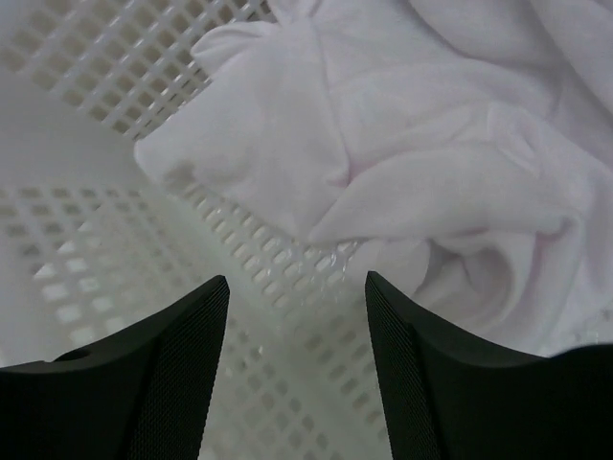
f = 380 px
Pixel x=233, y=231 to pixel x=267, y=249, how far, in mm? 23
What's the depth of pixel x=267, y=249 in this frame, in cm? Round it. 21
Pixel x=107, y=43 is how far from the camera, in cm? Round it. 17
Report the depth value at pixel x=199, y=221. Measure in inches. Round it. 9
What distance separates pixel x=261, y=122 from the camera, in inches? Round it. 8
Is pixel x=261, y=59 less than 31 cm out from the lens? yes
